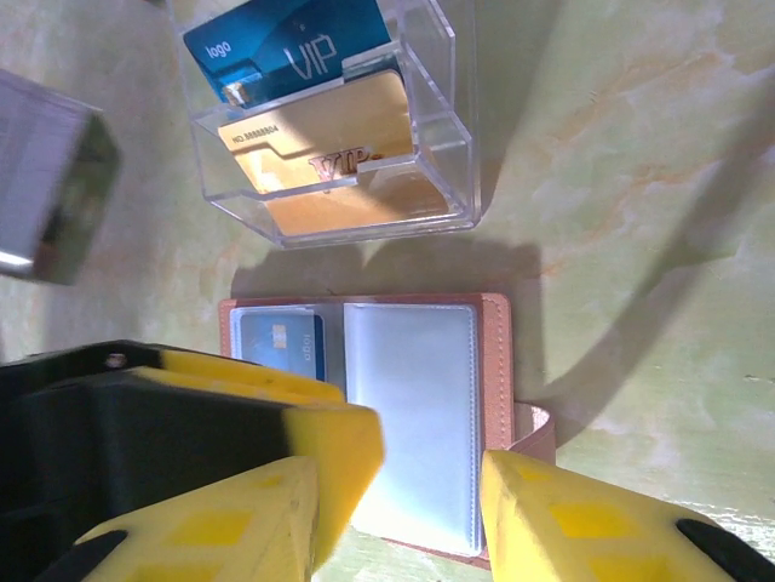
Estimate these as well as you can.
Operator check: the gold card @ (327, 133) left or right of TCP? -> left
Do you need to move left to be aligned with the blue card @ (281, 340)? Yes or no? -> yes
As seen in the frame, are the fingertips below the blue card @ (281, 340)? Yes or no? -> yes
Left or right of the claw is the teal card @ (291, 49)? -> left
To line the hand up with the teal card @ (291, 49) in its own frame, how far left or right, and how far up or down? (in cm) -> left 3.8, up 8.1
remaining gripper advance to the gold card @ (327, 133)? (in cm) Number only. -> 11.3
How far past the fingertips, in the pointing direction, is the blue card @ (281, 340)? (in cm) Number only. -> 12.3
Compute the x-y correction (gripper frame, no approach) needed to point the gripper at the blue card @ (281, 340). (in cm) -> left 5.3, down 4.2
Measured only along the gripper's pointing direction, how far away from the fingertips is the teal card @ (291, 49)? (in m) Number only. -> 0.124
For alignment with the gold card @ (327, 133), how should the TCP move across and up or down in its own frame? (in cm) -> left 2.5, up 5.2
